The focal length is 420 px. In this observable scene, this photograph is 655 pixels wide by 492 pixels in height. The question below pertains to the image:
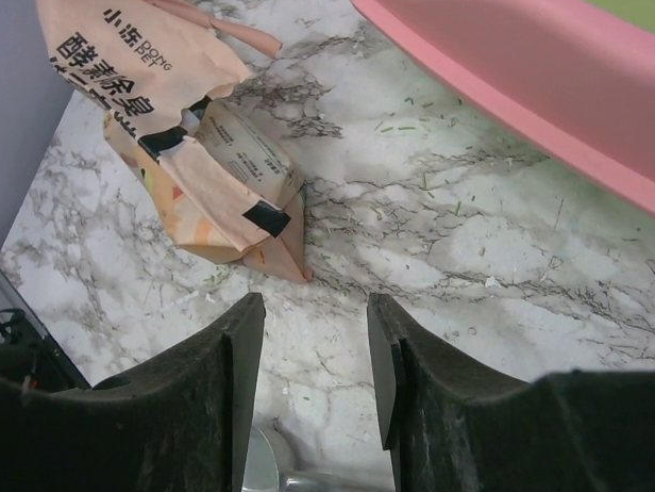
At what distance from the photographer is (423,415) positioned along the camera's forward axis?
2.60 inches

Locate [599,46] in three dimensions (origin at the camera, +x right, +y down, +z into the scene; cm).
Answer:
(10.6, -7.8, 16.0)

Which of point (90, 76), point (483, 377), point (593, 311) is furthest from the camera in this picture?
point (90, 76)

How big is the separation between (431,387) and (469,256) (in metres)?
0.251

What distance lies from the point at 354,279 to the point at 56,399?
1.036 feet

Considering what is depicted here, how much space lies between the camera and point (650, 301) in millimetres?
245

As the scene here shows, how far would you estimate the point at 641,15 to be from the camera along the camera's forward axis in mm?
277

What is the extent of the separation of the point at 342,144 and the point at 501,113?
0.177 meters

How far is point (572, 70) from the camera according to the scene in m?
0.178

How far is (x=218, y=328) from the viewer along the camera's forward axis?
0.357 ft

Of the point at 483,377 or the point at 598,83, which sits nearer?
the point at 483,377

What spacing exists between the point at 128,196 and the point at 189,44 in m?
0.281

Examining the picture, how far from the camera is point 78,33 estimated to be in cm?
32.4

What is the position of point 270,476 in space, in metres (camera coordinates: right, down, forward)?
(-0.048, 0.193, 0.349)

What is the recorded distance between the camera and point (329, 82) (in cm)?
41.3

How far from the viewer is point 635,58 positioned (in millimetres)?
152

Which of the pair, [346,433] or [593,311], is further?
[346,433]

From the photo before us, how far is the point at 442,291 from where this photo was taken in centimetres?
31.1

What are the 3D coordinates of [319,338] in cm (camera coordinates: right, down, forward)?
(-0.7, 7.8, 35.6)

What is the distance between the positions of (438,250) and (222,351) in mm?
251

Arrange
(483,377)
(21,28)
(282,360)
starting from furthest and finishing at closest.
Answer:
(21,28)
(282,360)
(483,377)

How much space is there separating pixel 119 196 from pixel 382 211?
1.257ft

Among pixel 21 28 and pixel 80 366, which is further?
pixel 21 28
